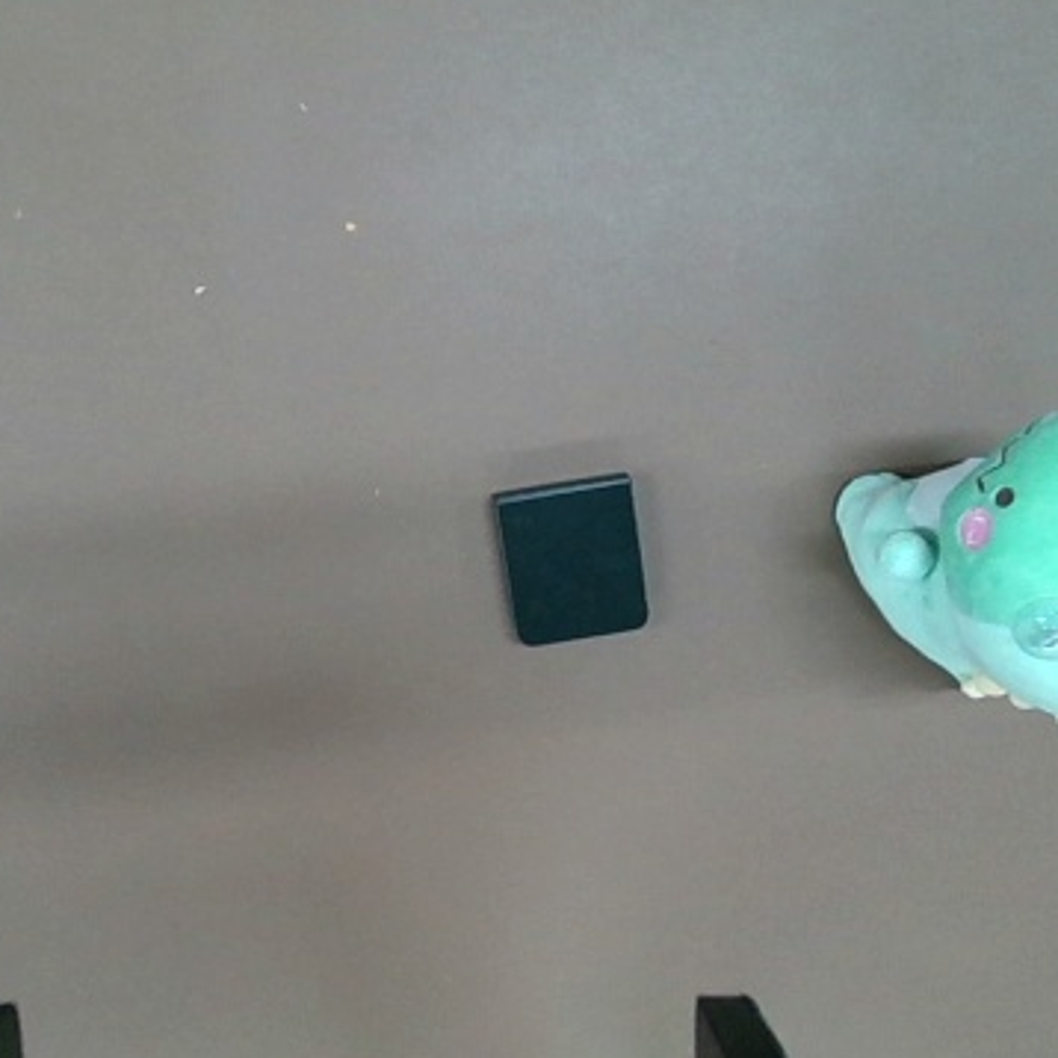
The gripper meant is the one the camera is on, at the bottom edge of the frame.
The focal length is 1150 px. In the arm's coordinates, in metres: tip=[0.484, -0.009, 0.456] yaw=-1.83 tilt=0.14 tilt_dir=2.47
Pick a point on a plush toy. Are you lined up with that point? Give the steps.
Plush toy: at (1056, 568)
Where the gripper would land: (453, 510)
Error right in the picture ≈ 0.236 m
Error up in the picture ≈ 0.005 m, after correcting for the viewing angle (in raw pixels, the point is below the landing spot)
Picture right, in the arm's axes = (cos(yaw), sin(yaw)) = (cos(-1.83), sin(-1.83)) = (-0.256, -0.967)
Picture up, in the arm's axes = (-sin(yaw), cos(yaw)) = (0.967, -0.256)
Move = error right × picture right + error up × picture up = 0.236 × (-0.256, -0.967) + 0.005 × (0.967, -0.256) = (-0.056, -0.229) m
Goal = tip + move = (0.484, -0.009) + (-0.056, -0.229) = (0.428, -0.238) m
Distance to move = √((-0.056)² + (-0.229)²) = 0.236 m
Lined up (within 0.02 m)? 0.236 ≥ 0.02, so no
